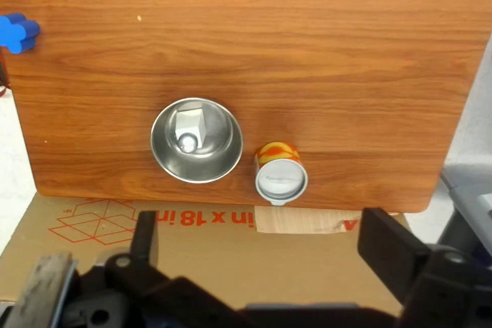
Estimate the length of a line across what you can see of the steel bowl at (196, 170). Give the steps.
Actual size ≈ 11.5 cm
Edges: (196, 97), (196, 183)
Size in the image = 183 − 97 = 86 px
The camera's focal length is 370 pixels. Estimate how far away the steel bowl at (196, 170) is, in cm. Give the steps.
Depth = focal length × actual size ÷ size in the image = 370 × 11.5 ÷ 86 = 49.5 cm
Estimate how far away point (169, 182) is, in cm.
57.0
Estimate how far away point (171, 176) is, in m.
0.57
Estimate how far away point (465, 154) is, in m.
1.20
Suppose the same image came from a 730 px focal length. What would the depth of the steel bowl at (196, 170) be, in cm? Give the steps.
Depth = focal length × actual size ÷ size in the image = 730 × 11.5 ÷ 86 = 97.6 cm
